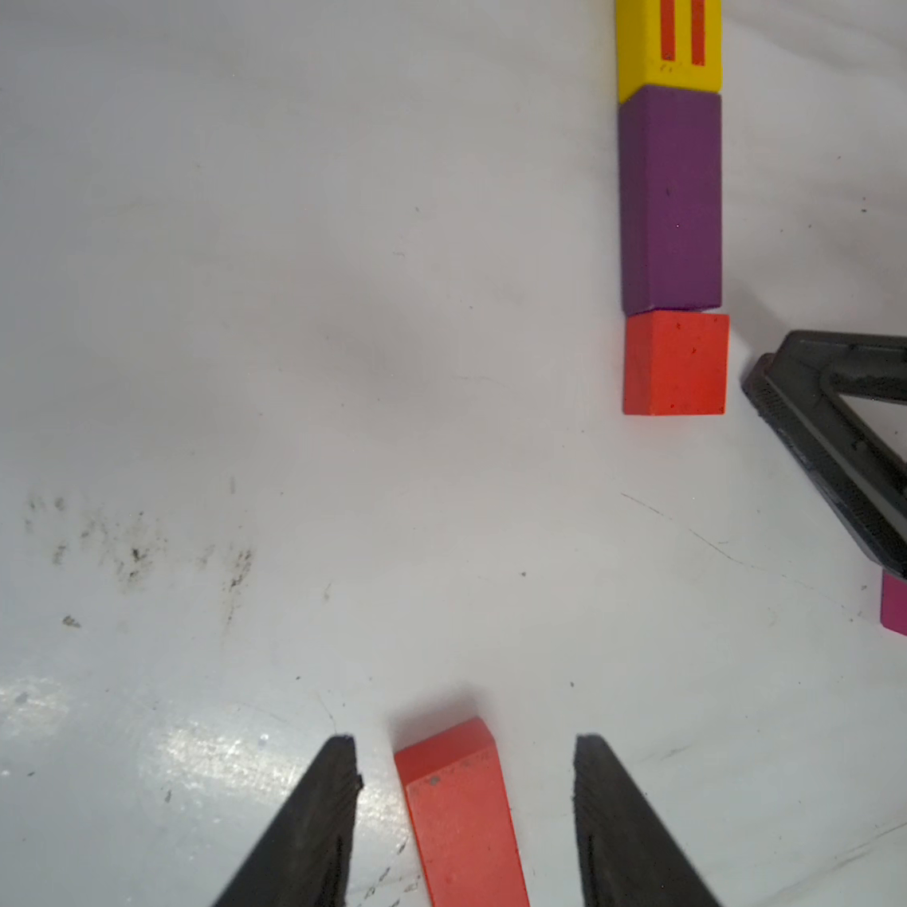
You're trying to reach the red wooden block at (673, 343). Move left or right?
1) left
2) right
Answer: 2) right
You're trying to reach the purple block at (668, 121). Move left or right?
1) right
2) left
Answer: 1) right
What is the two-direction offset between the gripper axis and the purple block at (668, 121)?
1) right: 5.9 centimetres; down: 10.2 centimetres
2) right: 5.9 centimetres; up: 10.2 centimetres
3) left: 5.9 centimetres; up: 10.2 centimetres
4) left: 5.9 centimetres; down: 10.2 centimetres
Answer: 2) right: 5.9 centimetres; up: 10.2 centimetres
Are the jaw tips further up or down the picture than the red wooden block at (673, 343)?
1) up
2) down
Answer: 2) down
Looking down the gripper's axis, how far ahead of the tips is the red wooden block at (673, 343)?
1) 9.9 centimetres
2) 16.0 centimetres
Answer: 1) 9.9 centimetres
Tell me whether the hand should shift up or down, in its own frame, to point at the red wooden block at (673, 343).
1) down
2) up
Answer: 2) up
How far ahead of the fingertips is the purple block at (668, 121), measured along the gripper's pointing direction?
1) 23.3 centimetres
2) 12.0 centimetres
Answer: 2) 12.0 centimetres
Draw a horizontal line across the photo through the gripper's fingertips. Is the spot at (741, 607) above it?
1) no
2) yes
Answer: 2) yes
